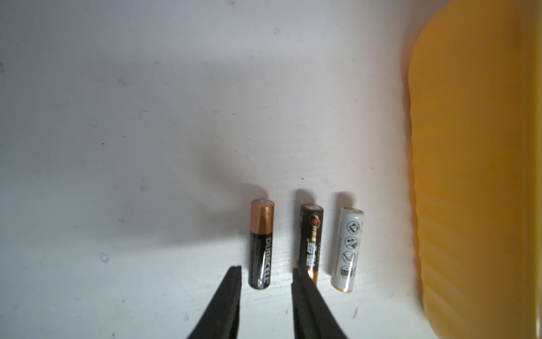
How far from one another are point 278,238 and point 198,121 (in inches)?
3.34

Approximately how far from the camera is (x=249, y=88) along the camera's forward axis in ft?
0.366

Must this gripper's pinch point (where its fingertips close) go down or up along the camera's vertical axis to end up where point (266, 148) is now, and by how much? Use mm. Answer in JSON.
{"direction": "up", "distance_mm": 61}

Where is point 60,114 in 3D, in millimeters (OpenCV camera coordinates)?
(-111, -26, 101)

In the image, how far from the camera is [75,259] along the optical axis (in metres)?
0.109

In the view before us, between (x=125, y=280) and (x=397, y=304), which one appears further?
(x=397, y=304)

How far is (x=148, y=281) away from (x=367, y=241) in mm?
144

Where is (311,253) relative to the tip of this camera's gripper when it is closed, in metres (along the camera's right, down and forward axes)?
(0.026, -0.002, 0.019)

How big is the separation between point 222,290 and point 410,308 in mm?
151

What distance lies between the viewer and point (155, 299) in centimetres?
11.7

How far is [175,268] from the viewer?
117 mm

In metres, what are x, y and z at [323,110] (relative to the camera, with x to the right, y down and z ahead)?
(0.034, -0.033, 0.118)

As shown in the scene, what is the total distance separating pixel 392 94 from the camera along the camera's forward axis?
0.122 metres

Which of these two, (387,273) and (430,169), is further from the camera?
(387,273)

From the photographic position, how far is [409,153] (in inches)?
5.02

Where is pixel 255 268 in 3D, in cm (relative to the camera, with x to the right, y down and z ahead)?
(-0.8, 5.7, 11.3)

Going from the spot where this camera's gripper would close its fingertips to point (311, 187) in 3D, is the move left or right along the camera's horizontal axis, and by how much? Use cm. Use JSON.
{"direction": "right", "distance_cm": 2.8}

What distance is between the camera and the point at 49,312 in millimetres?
110

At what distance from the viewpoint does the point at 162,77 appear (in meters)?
0.106

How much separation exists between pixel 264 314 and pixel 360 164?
0.377ft

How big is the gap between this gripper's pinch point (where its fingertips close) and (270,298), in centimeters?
4.7

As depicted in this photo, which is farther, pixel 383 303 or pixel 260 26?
pixel 383 303

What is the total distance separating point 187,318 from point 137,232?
6.1 cm

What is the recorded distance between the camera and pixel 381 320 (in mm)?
140

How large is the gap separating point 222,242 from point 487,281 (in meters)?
0.132
